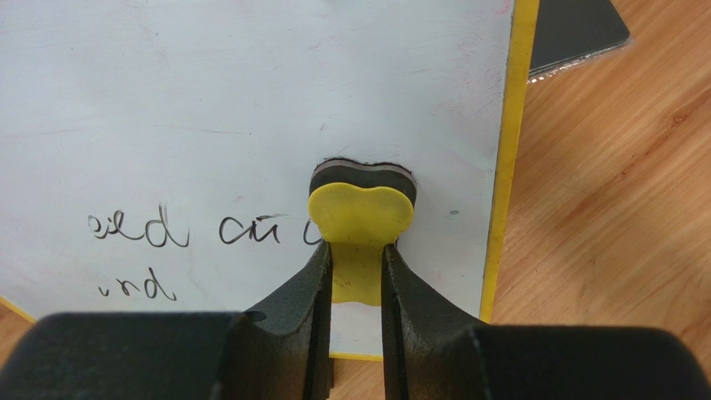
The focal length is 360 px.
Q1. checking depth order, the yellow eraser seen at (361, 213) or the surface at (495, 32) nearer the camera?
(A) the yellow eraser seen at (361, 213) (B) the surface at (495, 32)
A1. B

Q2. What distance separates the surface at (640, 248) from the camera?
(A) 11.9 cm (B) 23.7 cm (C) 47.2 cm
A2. B

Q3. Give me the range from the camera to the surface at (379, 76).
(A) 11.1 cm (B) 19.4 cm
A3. A

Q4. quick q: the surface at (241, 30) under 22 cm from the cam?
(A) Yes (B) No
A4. A

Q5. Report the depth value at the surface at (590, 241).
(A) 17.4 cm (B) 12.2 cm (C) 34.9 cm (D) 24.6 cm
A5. D

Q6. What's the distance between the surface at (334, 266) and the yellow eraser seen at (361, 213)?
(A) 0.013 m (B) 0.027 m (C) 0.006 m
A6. B

